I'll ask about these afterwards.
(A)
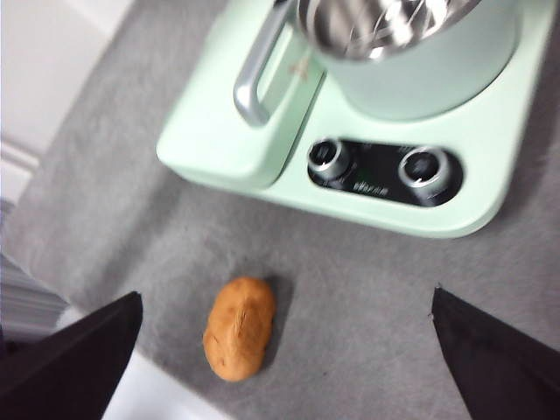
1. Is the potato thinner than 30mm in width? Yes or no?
no
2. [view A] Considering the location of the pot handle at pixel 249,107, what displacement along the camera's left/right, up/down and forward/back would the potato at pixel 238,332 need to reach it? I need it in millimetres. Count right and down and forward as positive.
9, -198, 7
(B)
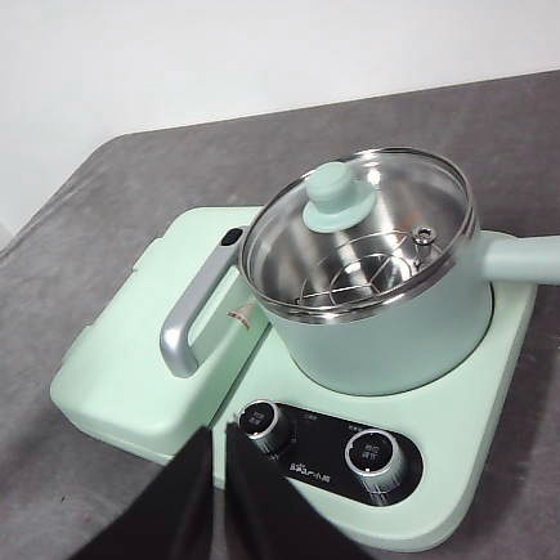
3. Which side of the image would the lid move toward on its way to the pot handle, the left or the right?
left
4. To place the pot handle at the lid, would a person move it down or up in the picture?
up
